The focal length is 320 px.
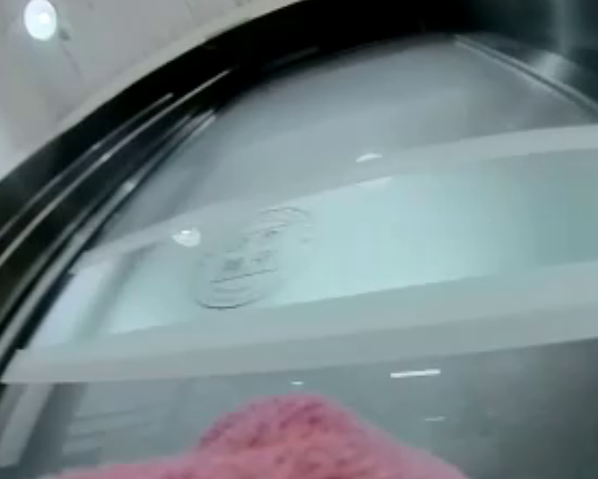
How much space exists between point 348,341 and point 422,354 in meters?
0.040

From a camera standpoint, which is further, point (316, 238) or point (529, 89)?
point (529, 89)

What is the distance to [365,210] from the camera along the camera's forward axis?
0.258 m

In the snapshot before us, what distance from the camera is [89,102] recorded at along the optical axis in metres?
4.414

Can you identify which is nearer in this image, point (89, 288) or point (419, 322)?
point (419, 322)

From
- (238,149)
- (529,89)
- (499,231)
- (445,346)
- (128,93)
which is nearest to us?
(445,346)

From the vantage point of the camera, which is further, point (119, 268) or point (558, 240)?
point (119, 268)

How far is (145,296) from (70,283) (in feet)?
0.729

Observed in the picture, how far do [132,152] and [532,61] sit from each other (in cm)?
69.3

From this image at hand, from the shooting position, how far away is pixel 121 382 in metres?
0.214

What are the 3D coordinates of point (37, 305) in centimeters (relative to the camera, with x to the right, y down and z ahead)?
(-36.8, 7.2, 38.8)

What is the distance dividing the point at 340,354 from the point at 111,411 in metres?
0.175

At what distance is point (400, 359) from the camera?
0.466 feet

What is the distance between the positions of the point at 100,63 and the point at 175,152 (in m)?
5.024

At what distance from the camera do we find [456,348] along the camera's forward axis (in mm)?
134

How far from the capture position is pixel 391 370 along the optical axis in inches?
5.50

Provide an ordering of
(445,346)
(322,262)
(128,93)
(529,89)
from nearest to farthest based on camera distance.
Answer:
1. (445,346)
2. (322,262)
3. (529,89)
4. (128,93)

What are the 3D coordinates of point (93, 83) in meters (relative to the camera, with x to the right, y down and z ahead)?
(-3.009, -2.454, 4.476)

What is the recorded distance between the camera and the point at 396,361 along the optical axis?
5.59 inches

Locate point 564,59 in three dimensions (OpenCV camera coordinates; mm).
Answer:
(384, -297, 397)

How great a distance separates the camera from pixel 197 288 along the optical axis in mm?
268

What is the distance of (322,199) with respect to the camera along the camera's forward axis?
11.78 inches

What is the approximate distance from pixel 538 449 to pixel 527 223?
0.464 ft
